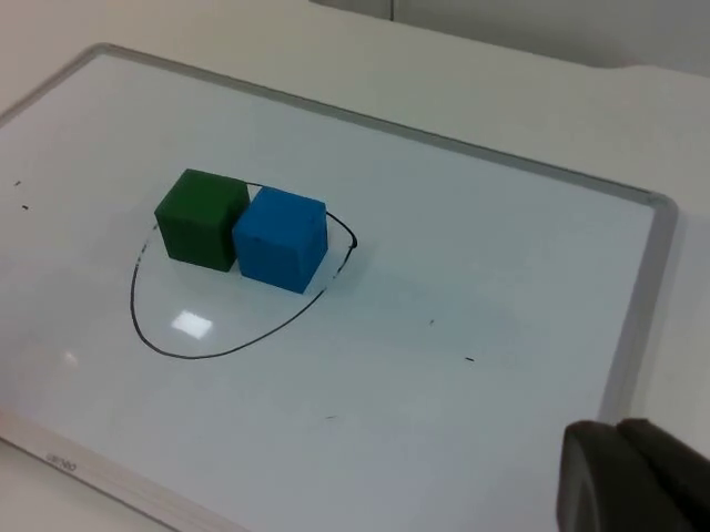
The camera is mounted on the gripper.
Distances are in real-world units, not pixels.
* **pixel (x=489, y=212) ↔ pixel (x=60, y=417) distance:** 345 millimetres.
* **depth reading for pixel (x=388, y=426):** 417 millimetres.
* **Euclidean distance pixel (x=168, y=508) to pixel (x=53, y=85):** 471 millimetres.
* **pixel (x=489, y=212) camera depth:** 542 millimetres.
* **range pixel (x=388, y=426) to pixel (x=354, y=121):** 318 millimetres.
